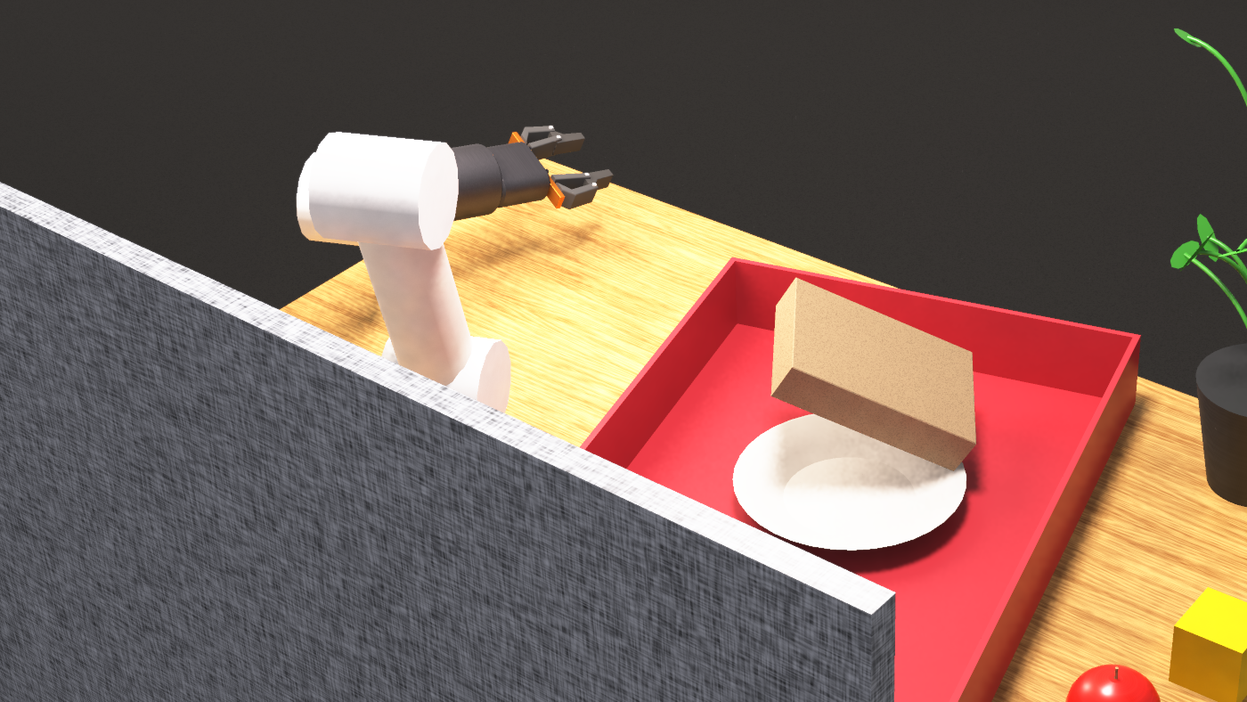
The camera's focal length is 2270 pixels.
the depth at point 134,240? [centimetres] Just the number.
386
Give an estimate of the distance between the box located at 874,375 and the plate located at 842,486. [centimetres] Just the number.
11
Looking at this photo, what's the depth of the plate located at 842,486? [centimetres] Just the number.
199
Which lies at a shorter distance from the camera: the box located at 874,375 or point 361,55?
box located at 874,375
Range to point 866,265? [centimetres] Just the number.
366
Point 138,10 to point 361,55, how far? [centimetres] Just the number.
55
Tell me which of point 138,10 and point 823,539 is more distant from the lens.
point 138,10
